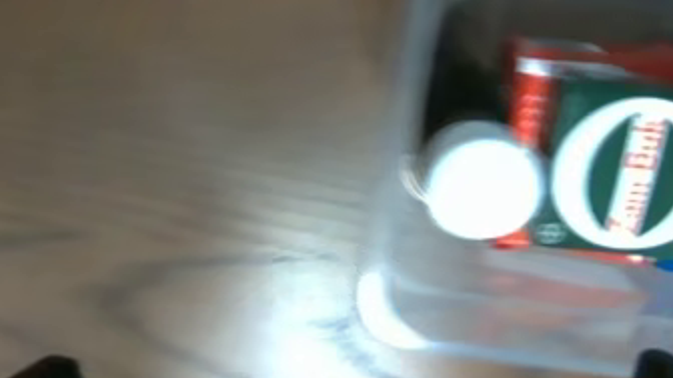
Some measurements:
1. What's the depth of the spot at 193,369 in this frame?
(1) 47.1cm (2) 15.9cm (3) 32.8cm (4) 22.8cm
3
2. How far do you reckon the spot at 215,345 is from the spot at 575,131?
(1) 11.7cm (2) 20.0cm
2
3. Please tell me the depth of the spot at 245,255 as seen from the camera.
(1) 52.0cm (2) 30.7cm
2
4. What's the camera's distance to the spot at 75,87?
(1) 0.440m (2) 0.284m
2
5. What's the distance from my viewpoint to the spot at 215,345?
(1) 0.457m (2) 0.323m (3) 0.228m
2
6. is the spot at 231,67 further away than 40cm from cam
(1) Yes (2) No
2
